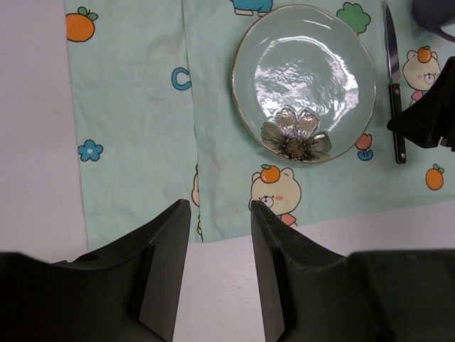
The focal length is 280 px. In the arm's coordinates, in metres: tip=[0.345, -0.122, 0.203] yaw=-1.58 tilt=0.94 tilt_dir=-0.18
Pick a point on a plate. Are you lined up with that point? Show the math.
Plate: at (303, 85)
Going straight down, the gripper lands at: (188, 194)
Gap right in the picture ~ 0.150 m
Gap up in the picture ~ 0.140 m
Picture right, in the arm's axes = (cos(yaw), sin(yaw)) = (cos(-1.58), sin(-1.58)) = (-0.009, -1.000)
Picture up, in the arm's axes = (-sin(yaw), cos(yaw)) = (1.000, -0.009)
Move = gap right * picture right + gap up * picture up = 0.150 * (-0.009, -1.000) + 0.140 * (1.000, -0.009) = (0.139, -0.151) m
Goal = tip + move = (0.345, -0.122) + (0.139, -0.151) = (0.484, -0.273) m
Distance to move = sqrt(0.139**2 + (-0.151)**2) = 0.205 m
Lined up (within 0.02 m)? 0.205 >= 0.02, so no
